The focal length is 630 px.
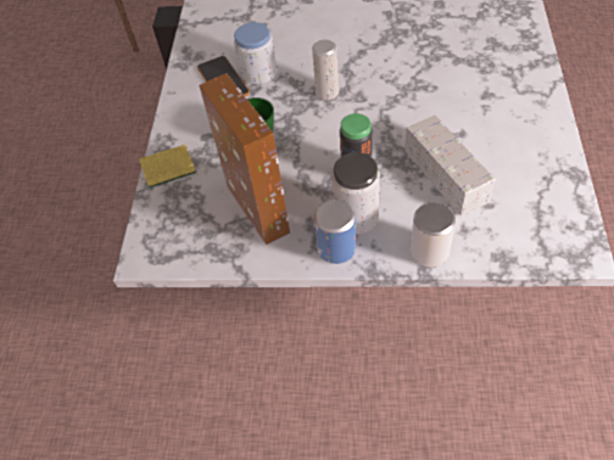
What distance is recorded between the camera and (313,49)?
1369 mm

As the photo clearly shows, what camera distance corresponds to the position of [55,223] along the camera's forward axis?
228.2 cm

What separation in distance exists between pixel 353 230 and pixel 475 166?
284 mm

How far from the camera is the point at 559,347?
185.7cm

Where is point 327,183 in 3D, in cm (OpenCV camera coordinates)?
(4.2, -9.7, 132.2)

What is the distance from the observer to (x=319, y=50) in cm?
136.4

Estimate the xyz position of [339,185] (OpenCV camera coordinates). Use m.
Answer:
(0.058, -0.080, 1.142)

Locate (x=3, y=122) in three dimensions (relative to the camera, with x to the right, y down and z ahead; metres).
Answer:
(-1.223, -0.434, 2.610)

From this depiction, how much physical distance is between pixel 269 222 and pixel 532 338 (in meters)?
1.07

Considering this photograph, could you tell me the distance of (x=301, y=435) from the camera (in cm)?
176.7

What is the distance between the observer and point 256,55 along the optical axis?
4.730 ft

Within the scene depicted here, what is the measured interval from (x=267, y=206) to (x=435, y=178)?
0.36 meters

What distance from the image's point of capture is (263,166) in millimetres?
1073

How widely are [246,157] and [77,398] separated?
1.20 metres

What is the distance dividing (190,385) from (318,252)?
2.853 ft

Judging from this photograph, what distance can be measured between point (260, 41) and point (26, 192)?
1.36m

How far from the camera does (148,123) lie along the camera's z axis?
2.54 m

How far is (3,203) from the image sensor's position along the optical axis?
235.4 centimetres
